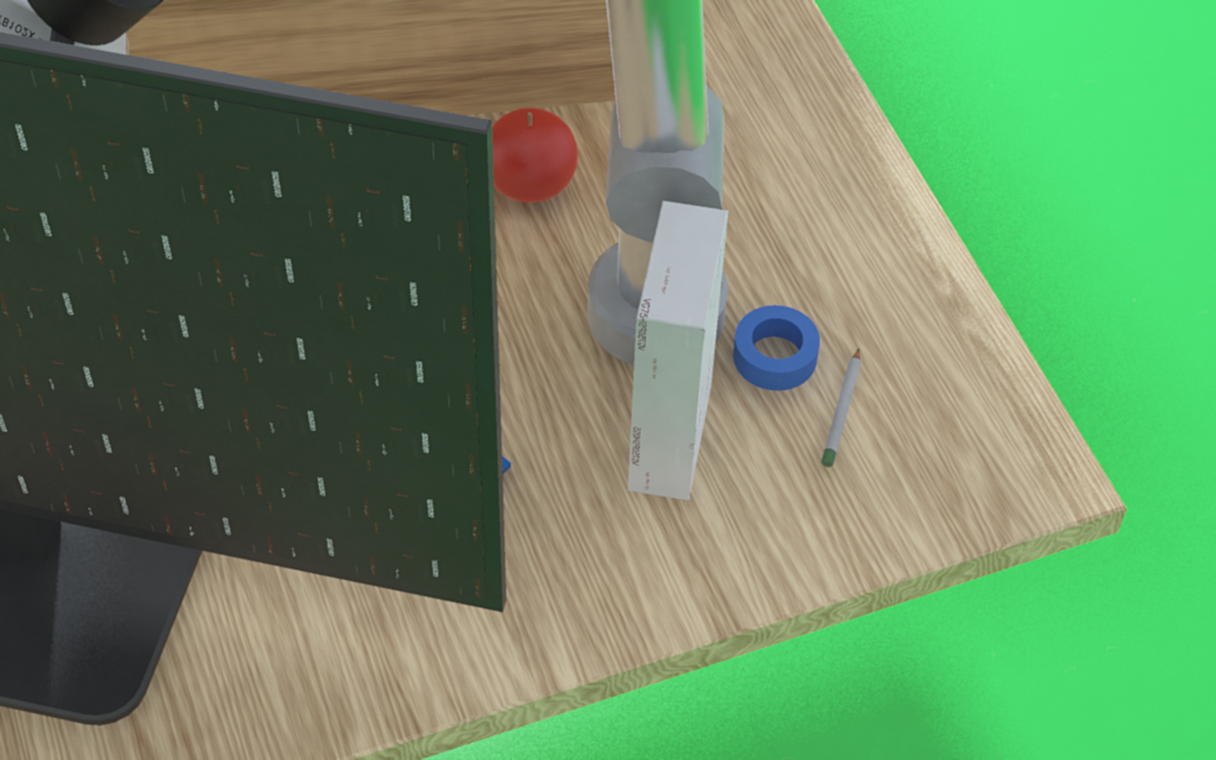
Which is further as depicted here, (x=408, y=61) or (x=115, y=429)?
(x=408, y=61)

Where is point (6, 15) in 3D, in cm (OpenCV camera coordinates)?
(-32.4, -19.6, 118.8)

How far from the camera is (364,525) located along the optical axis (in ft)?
3.745

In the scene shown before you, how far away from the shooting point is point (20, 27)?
3.914 ft

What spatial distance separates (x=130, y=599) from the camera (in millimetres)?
1256

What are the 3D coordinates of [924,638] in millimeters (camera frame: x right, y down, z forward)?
(301, 246, 2096)

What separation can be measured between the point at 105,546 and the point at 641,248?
358 mm

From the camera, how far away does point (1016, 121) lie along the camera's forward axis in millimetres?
2503

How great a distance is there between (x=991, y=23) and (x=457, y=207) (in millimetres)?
1786

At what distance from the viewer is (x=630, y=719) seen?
203.8cm

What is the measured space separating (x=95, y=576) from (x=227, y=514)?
0.144 metres

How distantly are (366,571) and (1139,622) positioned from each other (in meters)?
1.138

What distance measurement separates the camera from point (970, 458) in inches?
52.72

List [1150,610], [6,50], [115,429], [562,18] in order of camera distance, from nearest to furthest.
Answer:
[6,50] < [115,429] < [562,18] < [1150,610]

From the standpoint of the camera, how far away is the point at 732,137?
149.4 cm

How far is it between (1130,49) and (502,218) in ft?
4.422

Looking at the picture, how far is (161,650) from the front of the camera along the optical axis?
124.1 cm

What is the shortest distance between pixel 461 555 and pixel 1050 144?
150.0 centimetres

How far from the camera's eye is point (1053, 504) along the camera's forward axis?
4.330ft

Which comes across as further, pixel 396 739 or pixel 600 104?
pixel 600 104

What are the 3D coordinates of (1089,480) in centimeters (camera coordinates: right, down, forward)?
(29.0, 6.0, 133.1)

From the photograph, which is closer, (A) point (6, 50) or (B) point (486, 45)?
(A) point (6, 50)

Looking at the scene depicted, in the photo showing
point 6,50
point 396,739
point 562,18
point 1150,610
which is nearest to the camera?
point 6,50
